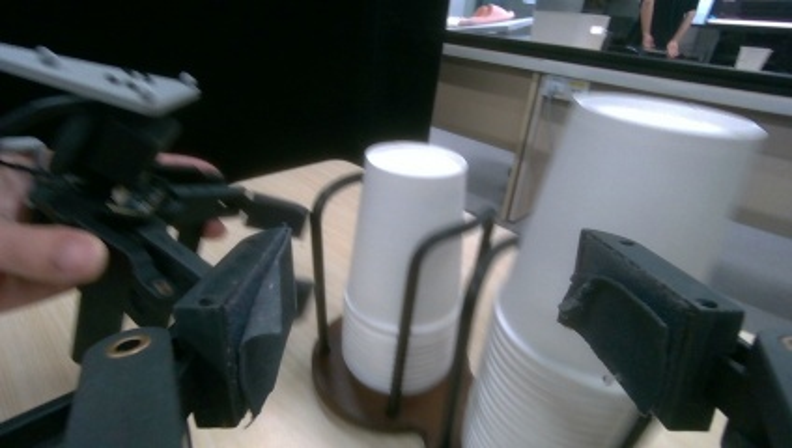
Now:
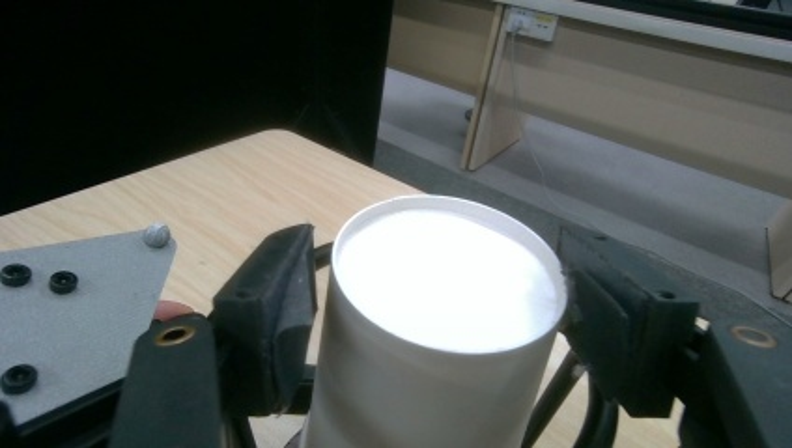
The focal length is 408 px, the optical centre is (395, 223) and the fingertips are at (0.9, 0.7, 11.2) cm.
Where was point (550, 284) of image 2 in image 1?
[459, 165]
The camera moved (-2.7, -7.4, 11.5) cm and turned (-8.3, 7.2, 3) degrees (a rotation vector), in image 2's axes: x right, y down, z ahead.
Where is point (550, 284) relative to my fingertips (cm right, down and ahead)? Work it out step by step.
Match in image 1: (459, 165)
Lens distortion: small
With the camera's turn undone = (459, 165) rotated by (8.3, -7.2, -3) degrees = (404, 102)
Parallax in y = 102 − 284 = -182 px
Pixels from centre = 102 − 223 = -121 px
Depth = (focal length × move down − pixels from centre × move ahead) / parallax = (408 × (-7.4) − (-121) × 11.5) / (-182) = (-3019.2 − (-1391.5)) / (-182) = -1627.7 / (-182) = 8.9 cm
Right of the camera = (x − centre x) × depth / focal length = (550 − 395) × 8.9 / 408 = 3.4 cm
Down from the camera = (y − centre y) × depth / focal length = (284 − 223) × 8.9 / 408 = 1.3 cm
From the fingertips = (right, down, depth) − fingertips = (3.4, 1.3, 8.9) − (0.9, 0.7, 11.2) = (2.5, 0.6, -2.3) cm
Between the fingers? maybe
